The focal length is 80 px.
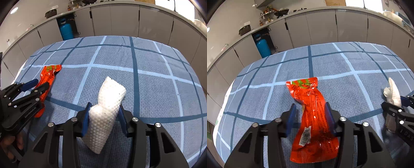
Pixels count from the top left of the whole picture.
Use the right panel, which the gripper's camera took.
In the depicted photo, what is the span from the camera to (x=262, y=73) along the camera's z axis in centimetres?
25.0

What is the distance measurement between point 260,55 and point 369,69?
1742mm

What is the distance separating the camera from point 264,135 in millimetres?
61

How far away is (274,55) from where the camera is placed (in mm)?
339

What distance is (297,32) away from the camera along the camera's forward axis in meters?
1.102

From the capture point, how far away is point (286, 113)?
0.090 m

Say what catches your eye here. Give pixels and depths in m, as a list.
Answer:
- cloth (336, 64): 0.203 m
- red wrapper (314, 123): 0.108 m

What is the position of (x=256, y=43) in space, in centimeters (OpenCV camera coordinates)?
(-106.5, -83.5, 117.1)

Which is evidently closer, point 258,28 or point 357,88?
point 357,88

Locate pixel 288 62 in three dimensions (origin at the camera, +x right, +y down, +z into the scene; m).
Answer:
(-0.073, -0.076, 0.259)

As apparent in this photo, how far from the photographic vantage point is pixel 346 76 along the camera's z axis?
0.170 m

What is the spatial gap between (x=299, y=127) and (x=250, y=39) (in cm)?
150.8

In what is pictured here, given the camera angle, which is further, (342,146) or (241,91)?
(241,91)

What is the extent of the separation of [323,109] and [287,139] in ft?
0.259

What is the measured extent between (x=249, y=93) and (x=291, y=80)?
0.459 feet

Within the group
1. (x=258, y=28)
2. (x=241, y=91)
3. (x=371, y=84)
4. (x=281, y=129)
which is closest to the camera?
(x=281, y=129)

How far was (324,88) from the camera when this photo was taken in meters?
0.163

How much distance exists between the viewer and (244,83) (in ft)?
0.769
